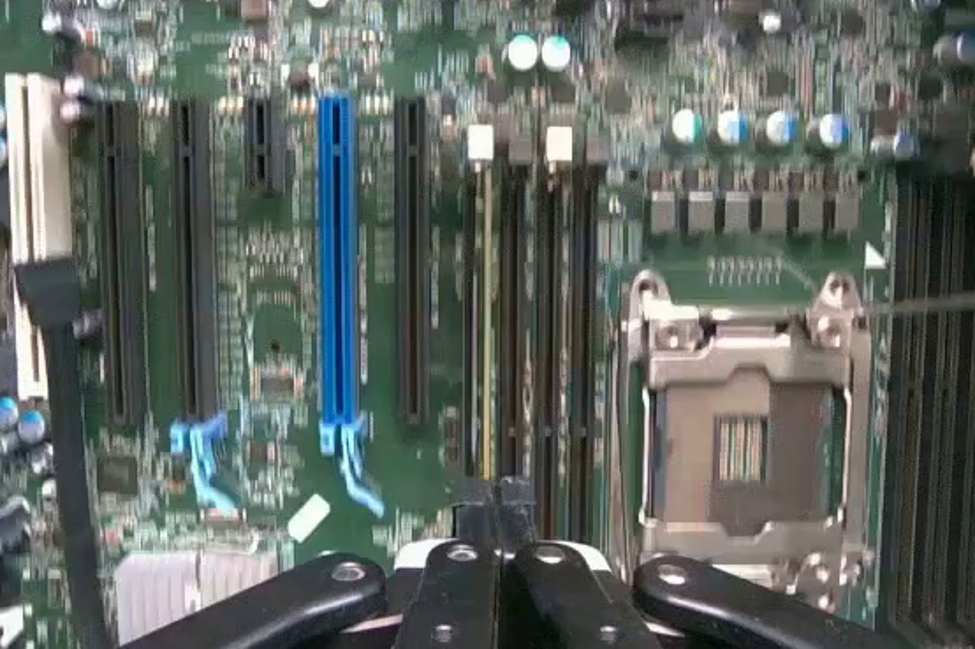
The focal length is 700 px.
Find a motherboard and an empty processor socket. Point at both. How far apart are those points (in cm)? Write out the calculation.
Motherboard: at (289, 291), depth ≈ 19.8 cm
Empty processor socket: at (740, 433), depth ≈ 19.9 cm
Offset across the image ≈ 13.6 cm
Depth offset = 19.9 − 19.8 = 0.1 cm
Total distance = √(offset across the image² + depth offset²) = √(13.6² + 0.1²) = 13.6 cm
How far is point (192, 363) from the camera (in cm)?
19.3
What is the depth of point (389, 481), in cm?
20.2
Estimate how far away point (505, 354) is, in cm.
19.8
